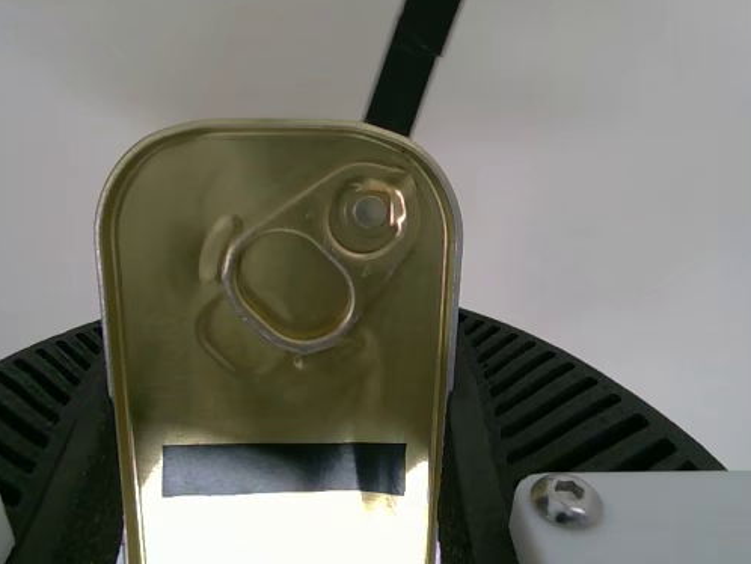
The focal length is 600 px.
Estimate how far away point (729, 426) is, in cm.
24.2
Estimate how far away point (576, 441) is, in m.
0.08
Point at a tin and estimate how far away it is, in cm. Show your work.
Pixel: (288, 391)
Edges: (110, 384), (451, 384)
Apparent size = 451 - 110 = 341 px
True size: about 5.3 cm
Distance from the camera = focal length * true size / apparent size = 600 * 5.3 / 341 = 9.3 cm
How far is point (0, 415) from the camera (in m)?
0.09
